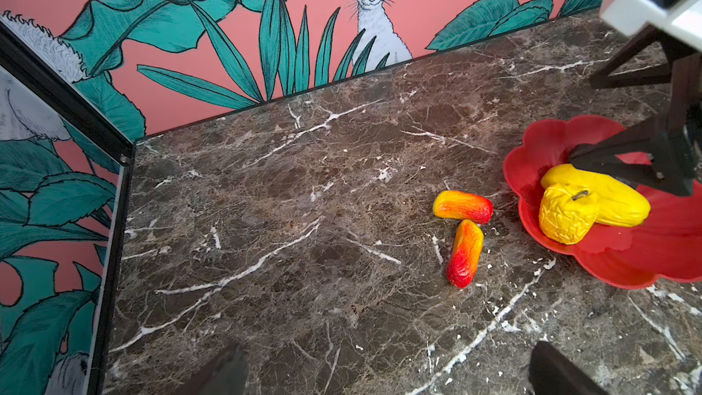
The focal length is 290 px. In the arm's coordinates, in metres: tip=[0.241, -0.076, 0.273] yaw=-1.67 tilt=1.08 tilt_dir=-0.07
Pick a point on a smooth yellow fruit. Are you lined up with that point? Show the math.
Smooth yellow fruit: pixel (623, 204)
Going straight down, the gripper lands at: (398, 394)
Error right in the picture ≈ 0.282 m
Error up in the picture ≈ 0.177 m
Picture right, in the arm's axes = (cos(yaw), sin(yaw)) = (cos(-1.67), sin(-1.67)) = (-0.099, -0.995)
Picture up, in the arm's axes = (-sin(yaw), cos(yaw)) = (0.995, -0.099)
Move = error right × picture right + error up × picture up = 0.282 × (-0.099, -0.995) + 0.177 × (0.995, -0.099) = (0.148, -0.298) m
Target = tip + move = (0.241, -0.076) + (0.148, -0.298) = (0.389, -0.374) m
Distance to move = √(0.148² + (-0.298)²) = 0.333 m
Lined up (within 0.02 m)? 0.333 ≥ 0.02, so no
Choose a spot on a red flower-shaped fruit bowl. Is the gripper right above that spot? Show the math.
Red flower-shaped fruit bowl: pixel (665, 248)
Going straight down, the gripper lands at: (398, 394)
Error right in the picture ≈ 0.334 m
Error up in the picture ≈ 0.136 m
Picture right, in the arm's axes = (cos(yaw), sin(yaw)) = (cos(-1.67), sin(-1.67)) = (-0.099, -0.995)
Picture up, in the arm's axes = (-sin(yaw), cos(yaw)) = (0.995, -0.099)
Move = error right × picture right + error up × picture up = 0.334 × (-0.099, -0.995) + 0.136 × (0.995, -0.099) = (0.102, -0.346) m
Target = tip + move = (0.241, -0.076) + (0.102, -0.346) = (0.343, -0.422) m
Distance to move = √(0.102² + (-0.346)²) = 0.361 m
Lined up (within 0.02 m)? 0.361 ≥ 0.02, so no
